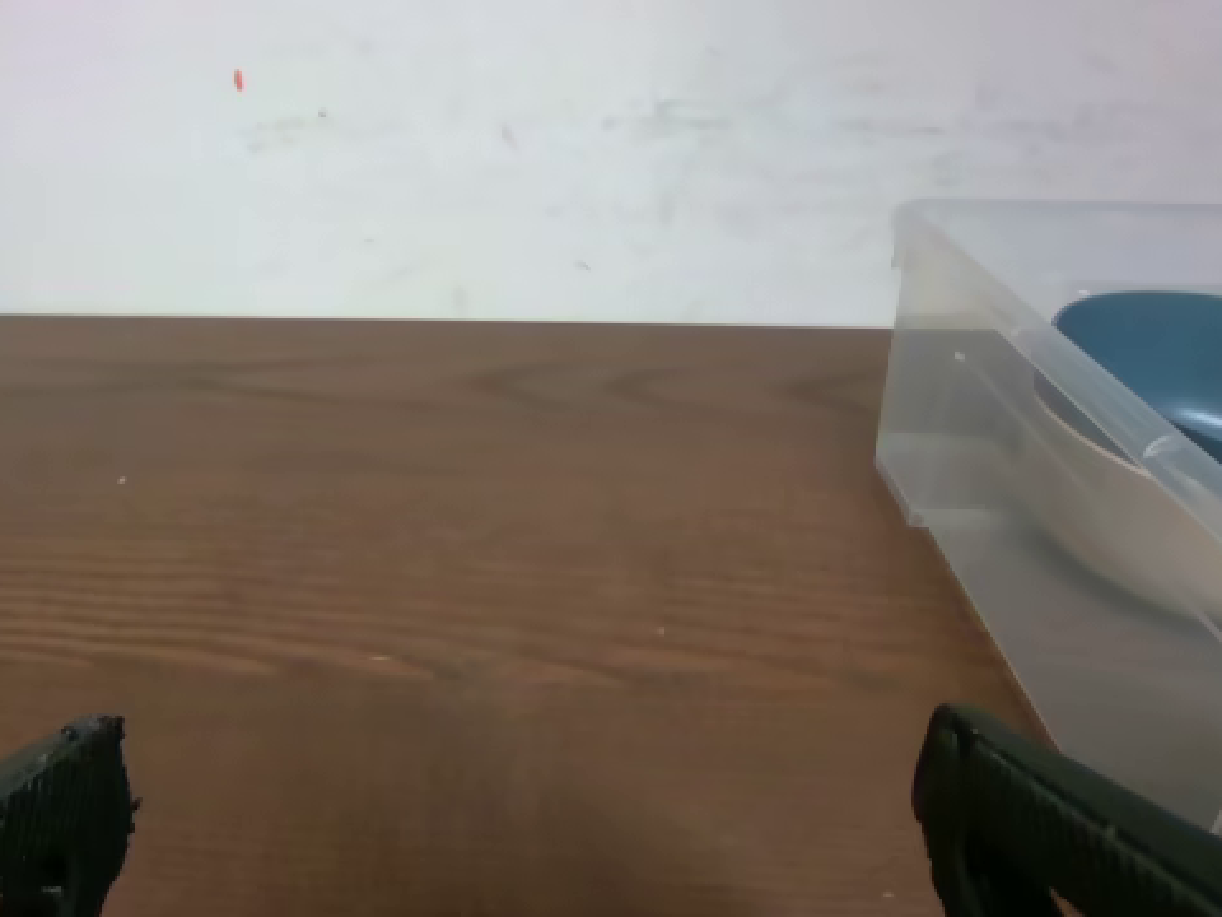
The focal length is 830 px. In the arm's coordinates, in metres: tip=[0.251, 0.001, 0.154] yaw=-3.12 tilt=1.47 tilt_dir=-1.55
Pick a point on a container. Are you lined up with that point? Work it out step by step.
Container: pixel (1131, 569)
Where the gripper would land if lowered straight down: below the picture
Offset right in the picture ~ 0.189 m
Offset up in the picture ~ 0.128 m
Picture right, in the arm's axes = (cos(yaw), sin(yaw)) = (cos(-3.12), sin(-3.12)) = (-1.000, -0.022)
Picture up, in the arm's axes = (-sin(yaw), cos(yaw)) = (0.022, -1.000)
Move = offset right * picture right + offset up * picture up = 0.189 * (-1.000, -0.022) + 0.128 * (0.022, -1.000) = (-0.186, -0.132) m
Goal = tip + move = (0.251, 0.001) + (-0.186, -0.132) = (0.065, -0.131) m
Length of the move = sqrt((-0.186)**2 + (-0.132)**2) = 0.228 m
Lined up (within 0.02 m)? 0.228 >= 0.02, so no
